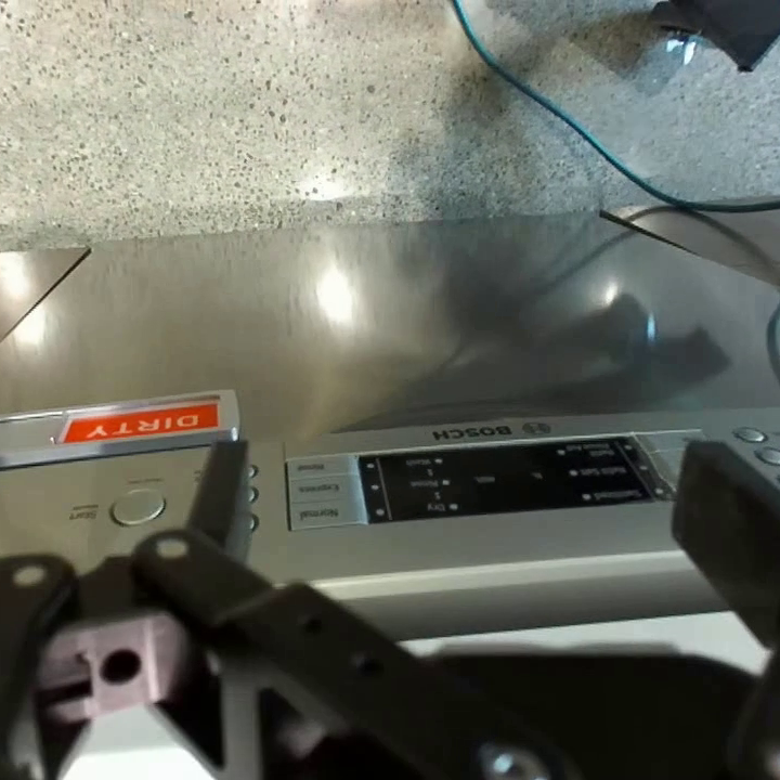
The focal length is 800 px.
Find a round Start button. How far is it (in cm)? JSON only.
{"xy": [138, 508], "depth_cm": 31.7}
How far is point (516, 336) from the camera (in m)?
0.528
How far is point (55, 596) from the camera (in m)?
0.103
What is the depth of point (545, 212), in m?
1.044
